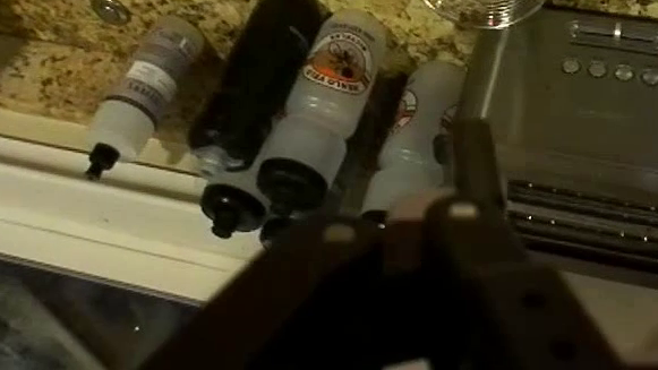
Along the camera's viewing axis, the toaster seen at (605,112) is 68.4 cm out.
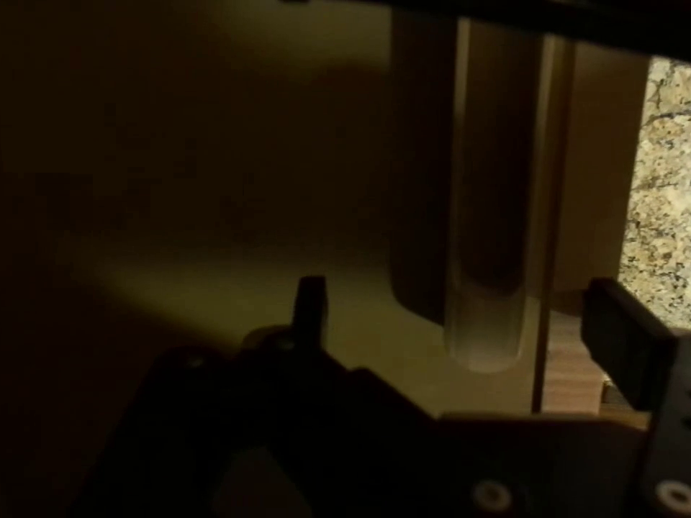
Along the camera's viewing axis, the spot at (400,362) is 20.5 cm out.
